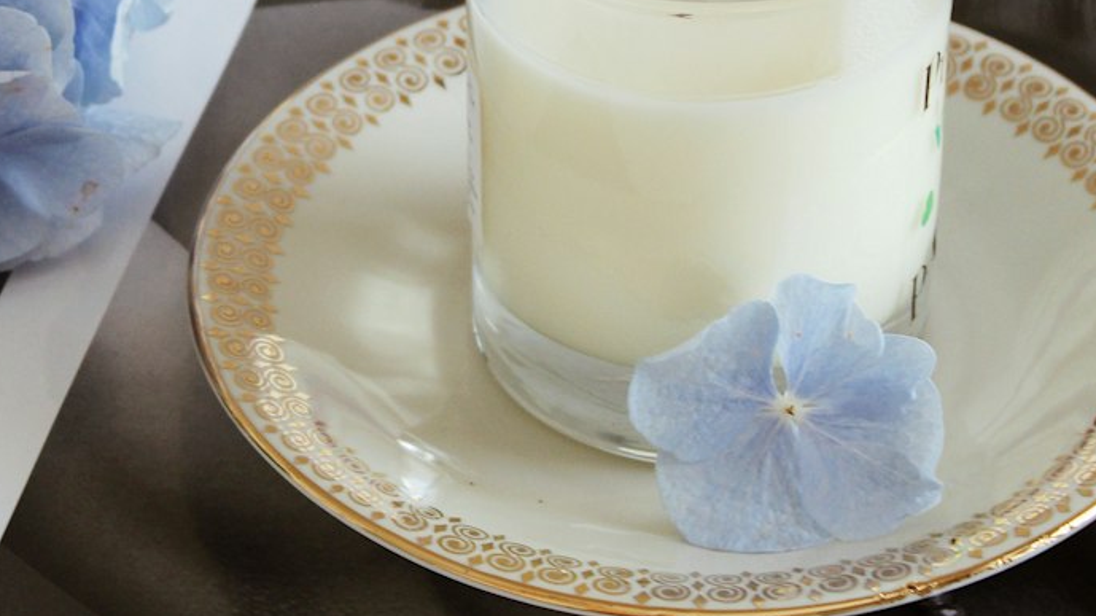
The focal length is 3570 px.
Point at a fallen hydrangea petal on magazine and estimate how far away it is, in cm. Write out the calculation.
Pixel: (792, 424)
Endpoints: (638, 432), (939, 413)
Size in pixels = √((939 − 638)² + (432 − 413)²) = 302 px
Real size ≈ 4.3 cm
Depth = focal length × real size / size in pixels = 3570 × 4.3 / 302 = 50.8 cm
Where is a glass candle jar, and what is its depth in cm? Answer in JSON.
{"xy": [697, 46], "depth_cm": 50.3}
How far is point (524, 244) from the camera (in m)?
0.53
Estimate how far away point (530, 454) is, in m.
0.54
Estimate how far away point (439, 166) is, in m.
0.59
